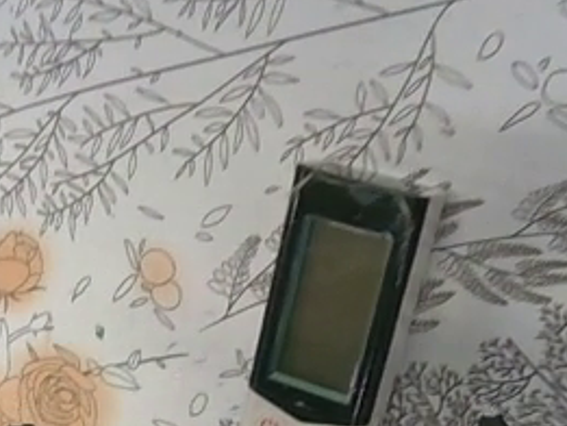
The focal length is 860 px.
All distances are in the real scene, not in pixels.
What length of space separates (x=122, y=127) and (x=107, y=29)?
0.079ft

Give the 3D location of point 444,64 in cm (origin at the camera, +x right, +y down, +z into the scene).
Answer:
(3.5, -3.2, 19.3)

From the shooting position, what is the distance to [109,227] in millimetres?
225

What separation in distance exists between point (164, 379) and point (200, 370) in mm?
12

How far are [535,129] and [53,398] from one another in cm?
14.7

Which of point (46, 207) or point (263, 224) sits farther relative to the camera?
point (46, 207)

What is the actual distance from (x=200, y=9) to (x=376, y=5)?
0.043 meters

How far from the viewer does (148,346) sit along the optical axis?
225 mm

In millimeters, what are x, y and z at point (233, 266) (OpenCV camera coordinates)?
(-13, 14, 214)

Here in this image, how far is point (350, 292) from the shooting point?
0.179 metres

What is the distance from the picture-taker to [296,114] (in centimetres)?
20.5

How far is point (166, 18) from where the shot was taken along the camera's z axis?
0.703 ft

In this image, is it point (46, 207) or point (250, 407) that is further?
point (46, 207)

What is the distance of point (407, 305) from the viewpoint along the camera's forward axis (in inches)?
7.25

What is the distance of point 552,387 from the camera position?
191 millimetres

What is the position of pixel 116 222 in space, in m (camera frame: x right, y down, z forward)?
(-0.044, 0.003, 0.225)

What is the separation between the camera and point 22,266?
236 millimetres

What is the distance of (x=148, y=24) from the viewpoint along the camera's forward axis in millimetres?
216

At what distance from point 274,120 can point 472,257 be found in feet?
0.185

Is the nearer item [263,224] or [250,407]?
[250,407]

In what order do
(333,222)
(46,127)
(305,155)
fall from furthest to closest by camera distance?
(46,127) → (305,155) → (333,222)

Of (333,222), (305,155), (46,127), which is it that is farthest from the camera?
(46,127)
